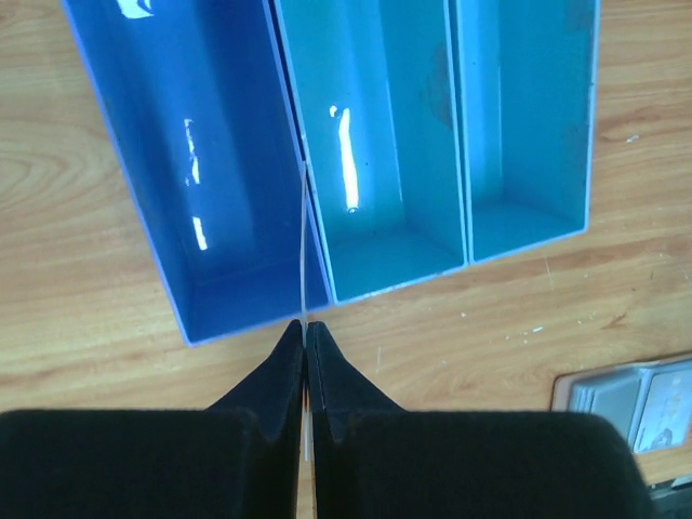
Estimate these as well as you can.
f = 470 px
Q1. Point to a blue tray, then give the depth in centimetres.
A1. <211, 130>, 25.4 centimetres

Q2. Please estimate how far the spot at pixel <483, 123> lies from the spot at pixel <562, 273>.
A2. 13.9 centimetres

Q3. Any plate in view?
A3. No

